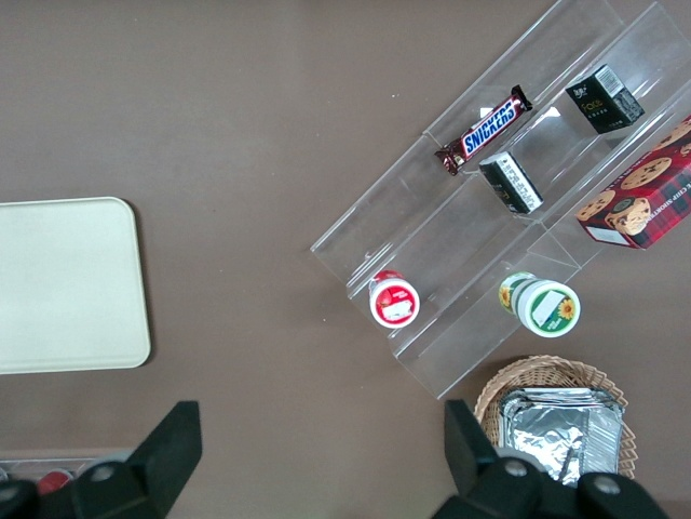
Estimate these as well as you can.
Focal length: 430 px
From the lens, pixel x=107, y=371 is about 25.8 inches away.
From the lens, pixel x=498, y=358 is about 25.9 inches away.
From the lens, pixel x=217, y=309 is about 25.1 inches away.
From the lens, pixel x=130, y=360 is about 25.4 inches away.
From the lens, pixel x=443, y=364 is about 23.8 inches away.
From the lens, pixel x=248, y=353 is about 25.5 inches away.
